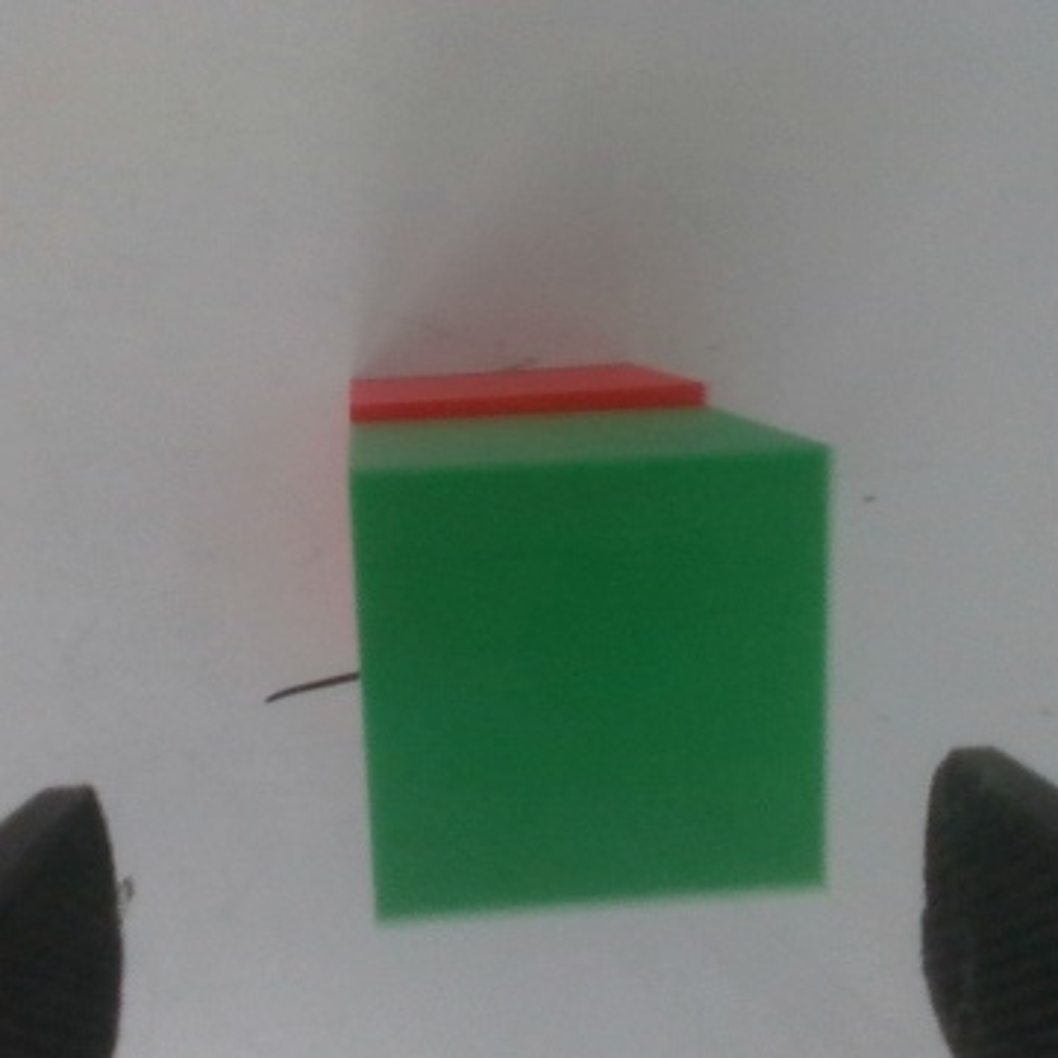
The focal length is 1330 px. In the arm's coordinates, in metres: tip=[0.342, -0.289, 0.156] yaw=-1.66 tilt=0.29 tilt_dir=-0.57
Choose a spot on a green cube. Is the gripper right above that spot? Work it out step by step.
Green cube: pixel (595, 545)
Going straight down, the gripper lands at: (511, 774)
Error right in the image ≈ 0.010 m
Error up in the image ≈ 0.025 m
Image right, in the arm's axes = (cos(yaw), sin(yaw)) = (cos(-1.66), sin(-1.66)) = (-0.089, -0.996)
Image up, in the arm's axes = (-sin(yaw), cos(yaw)) = (0.996, -0.089)
Move = error right · image right + error up · image up = 0.010 · (-0.089, -0.996) + 0.025 · (0.996, -0.089) = (0.024, -0.012) m
Target = tip + move = (0.342, -0.289) + (0.024, -0.012) = (0.366, -0.301) m
Length of the move = √(0.024² + (-0.012)²) = 0.027 m
Lined up (within 0.02 m)? 0.027 ≥ 0.02, so no
